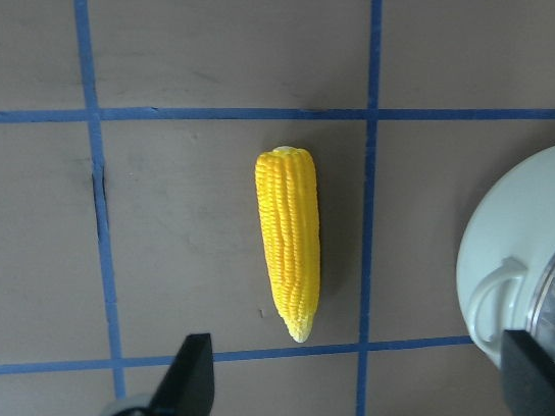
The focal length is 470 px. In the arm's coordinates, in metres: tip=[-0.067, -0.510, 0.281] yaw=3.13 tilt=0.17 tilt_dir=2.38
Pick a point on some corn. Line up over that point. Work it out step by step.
Corn: pixel (285, 170)
Going straight down, the gripper lands at: (293, 178)
Offset right in the image: about -0.007 m
Offset up in the image: about 0.008 m
Image right, in the arm's axes = (cos(yaw), sin(yaw)) = (cos(3.13), sin(3.13)) = (-1.000, 0.012)
Image up, in the arm's axes = (-sin(yaw), cos(yaw)) = (-0.012, -1.000)
Move = offset right * image right + offset up * image up = -0.007 * (-1.000, 0.012) + 0.008 * (-0.012, -1.000) = (0.007, -0.008) m
New position = tip + move = (-0.067, -0.510) + (0.007, -0.008) = (-0.060, -0.518) m
Length of the move = sqrt(0.007^2 + (-0.008)^2) = 0.011 m
Lined up before moving (within 0.02 m)? 0.011 < 0.02, so yes
